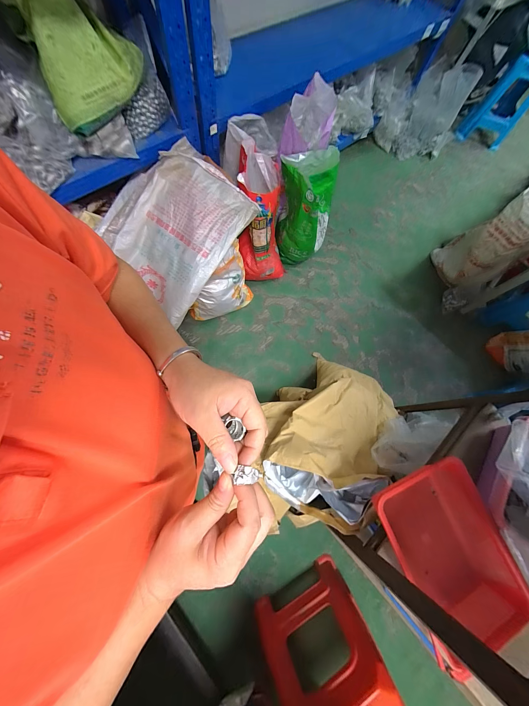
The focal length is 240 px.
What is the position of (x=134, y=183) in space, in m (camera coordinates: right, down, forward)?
(-0.573, -0.746, 1.056)

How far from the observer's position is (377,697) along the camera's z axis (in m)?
0.608

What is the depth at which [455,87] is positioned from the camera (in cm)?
138.2

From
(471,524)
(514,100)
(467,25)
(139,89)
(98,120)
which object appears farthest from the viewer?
(514,100)

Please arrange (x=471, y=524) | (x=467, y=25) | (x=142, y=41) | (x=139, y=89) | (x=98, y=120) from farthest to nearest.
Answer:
1. (x=467, y=25)
2. (x=142, y=41)
3. (x=139, y=89)
4. (x=98, y=120)
5. (x=471, y=524)

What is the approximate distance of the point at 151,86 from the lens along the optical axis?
978 millimetres

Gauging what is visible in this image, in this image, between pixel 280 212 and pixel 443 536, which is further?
pixel 280 212

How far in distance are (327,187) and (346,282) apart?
58.5 cm

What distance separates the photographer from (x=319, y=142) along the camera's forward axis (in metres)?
0.997

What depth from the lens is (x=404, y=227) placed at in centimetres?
159.9

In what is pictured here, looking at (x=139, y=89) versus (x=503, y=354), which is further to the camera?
(x=503, y=354)

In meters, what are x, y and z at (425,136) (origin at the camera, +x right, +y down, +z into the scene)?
(1.069, -1.439, 1.599)

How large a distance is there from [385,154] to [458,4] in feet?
2.021

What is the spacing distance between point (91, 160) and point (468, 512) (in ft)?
5.512

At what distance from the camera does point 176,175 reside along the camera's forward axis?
98.4 centimetres

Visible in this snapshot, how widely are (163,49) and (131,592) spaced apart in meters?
1.724

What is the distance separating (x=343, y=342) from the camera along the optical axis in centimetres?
138.8

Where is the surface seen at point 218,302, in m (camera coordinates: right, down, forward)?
(-0.232, -0.257, 1.224)

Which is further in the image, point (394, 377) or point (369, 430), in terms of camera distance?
point (394, 377)

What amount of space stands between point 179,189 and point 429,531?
1.421 meters

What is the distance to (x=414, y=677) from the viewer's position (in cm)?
98.4

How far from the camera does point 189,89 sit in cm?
102.9

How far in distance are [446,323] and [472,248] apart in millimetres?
425
